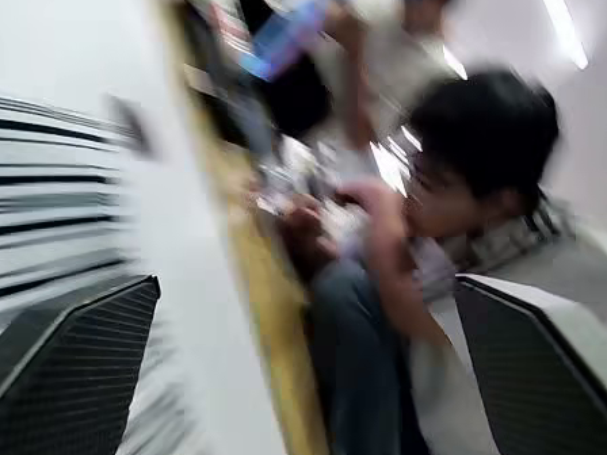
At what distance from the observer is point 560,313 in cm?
6.9

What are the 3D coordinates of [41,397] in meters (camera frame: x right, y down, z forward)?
(-0.040, 0.026, 0.062)

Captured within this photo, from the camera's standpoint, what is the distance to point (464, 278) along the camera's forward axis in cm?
10.0

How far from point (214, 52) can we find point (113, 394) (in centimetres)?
61.7

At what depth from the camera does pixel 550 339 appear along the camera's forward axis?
2.53 inches

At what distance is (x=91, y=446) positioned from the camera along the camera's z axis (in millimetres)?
75

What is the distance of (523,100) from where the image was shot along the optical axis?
0.60 meters

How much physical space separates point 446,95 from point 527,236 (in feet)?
0.84

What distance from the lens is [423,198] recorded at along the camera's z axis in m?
0.67

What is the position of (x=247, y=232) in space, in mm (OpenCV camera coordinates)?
(-76, 7, 560)

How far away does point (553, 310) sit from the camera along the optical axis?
69 mm

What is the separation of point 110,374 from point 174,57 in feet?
1.66

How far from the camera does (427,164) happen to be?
64.3cm

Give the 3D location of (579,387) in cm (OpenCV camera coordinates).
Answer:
(4.0, 2.3, 5.7)

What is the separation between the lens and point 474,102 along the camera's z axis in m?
0.60
